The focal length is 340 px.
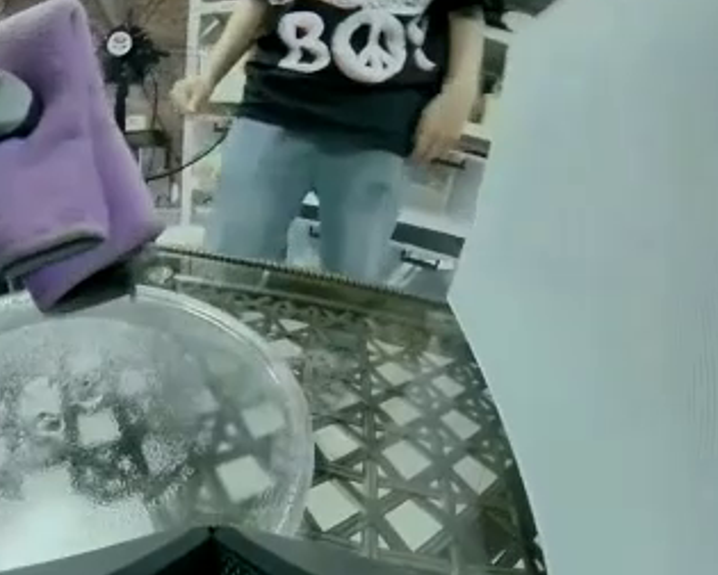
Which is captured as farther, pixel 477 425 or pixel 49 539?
pixel 477 425

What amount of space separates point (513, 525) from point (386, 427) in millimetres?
87

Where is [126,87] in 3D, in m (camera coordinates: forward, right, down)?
(0.800, -0.602, -0.619)

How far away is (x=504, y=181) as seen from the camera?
0.28m

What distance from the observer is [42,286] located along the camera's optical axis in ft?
0.35

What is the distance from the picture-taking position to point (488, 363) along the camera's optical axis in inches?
8.95

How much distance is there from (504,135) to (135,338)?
31.8 centimetres

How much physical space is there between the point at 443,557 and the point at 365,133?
25.86 inches

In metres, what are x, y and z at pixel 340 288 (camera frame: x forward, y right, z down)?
(0.373, -0.019, 0.001)

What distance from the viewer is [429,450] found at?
0.19 meters

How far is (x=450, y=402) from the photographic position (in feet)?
0.80

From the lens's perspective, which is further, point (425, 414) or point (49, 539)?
point (425, 414)

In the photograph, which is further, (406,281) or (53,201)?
(406,281)

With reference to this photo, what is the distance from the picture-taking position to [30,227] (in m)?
0.10

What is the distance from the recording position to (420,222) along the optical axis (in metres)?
1.59

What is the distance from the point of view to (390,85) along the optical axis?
2.039 feet

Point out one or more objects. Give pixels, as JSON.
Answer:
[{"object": "round clear glass plate", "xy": [60, 436]}]
